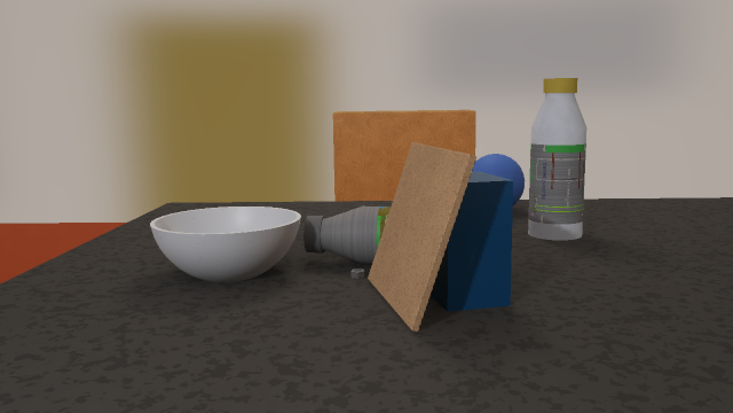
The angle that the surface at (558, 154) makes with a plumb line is 0°.
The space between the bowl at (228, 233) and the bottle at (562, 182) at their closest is 230mm.
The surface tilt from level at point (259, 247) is 68°.
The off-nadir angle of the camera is 80°.
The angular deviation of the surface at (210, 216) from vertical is 14°.
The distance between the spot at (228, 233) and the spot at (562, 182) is 311mm.
